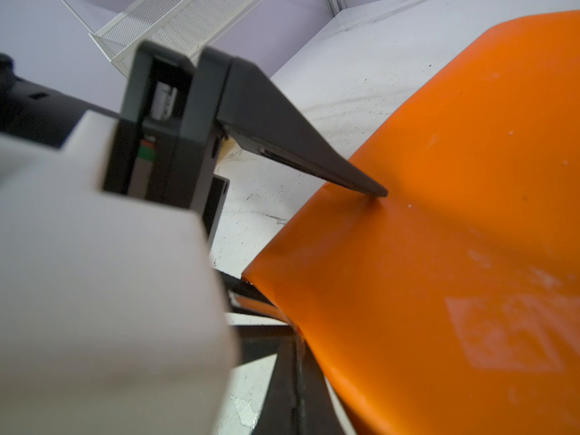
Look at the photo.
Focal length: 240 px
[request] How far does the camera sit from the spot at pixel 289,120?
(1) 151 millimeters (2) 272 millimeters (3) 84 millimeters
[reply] (3) 84 millimeters
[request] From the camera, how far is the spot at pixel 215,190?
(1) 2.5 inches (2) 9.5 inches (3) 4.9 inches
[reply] (3) 4.9 inches
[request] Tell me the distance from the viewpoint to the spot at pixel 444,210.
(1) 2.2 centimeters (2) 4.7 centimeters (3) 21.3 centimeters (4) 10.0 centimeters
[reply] (4) 10.0 centimeters
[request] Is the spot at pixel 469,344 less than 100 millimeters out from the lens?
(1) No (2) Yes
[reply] (2) Yes
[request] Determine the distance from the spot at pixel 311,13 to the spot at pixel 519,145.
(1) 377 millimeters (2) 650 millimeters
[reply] (2) 650 millimeters
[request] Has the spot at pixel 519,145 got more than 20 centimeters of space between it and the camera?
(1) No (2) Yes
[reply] (1) No
